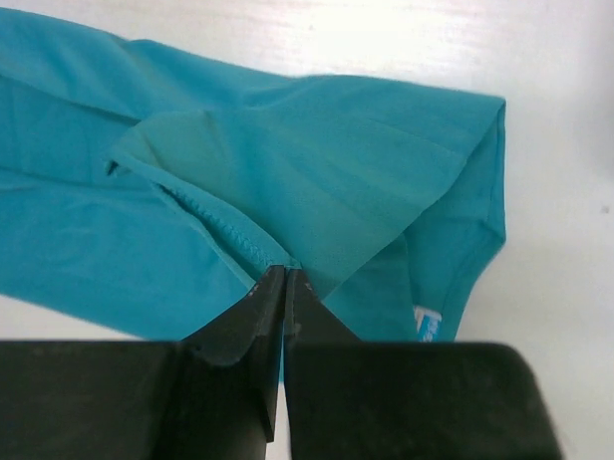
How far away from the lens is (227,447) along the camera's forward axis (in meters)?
0.062

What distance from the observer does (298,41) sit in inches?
10.01

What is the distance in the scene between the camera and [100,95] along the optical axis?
28.0 centimetres

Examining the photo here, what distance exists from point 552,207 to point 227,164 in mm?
210

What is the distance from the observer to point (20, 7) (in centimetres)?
29.2

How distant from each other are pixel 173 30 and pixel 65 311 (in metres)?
0.261

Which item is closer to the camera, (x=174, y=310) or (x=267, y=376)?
(x=267, y=376)

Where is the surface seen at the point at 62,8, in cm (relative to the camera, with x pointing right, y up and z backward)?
(-18.1, 16.4, -28.5)

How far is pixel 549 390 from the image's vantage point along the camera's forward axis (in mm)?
271

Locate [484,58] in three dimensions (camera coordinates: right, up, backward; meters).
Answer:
(0.106, 0.103, -0.234)

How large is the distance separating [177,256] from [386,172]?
176mm

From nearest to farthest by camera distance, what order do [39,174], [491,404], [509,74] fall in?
[491,404] < [509,74] < [39,174]

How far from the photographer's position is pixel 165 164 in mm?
263

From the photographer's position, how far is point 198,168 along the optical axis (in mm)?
261

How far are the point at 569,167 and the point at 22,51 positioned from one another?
0.388 metres

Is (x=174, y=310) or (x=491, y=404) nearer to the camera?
(x=491, y=404)

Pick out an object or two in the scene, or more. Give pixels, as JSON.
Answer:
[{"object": "stitched hem", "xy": [232, 235]}]

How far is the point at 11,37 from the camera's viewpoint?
0.945 ft
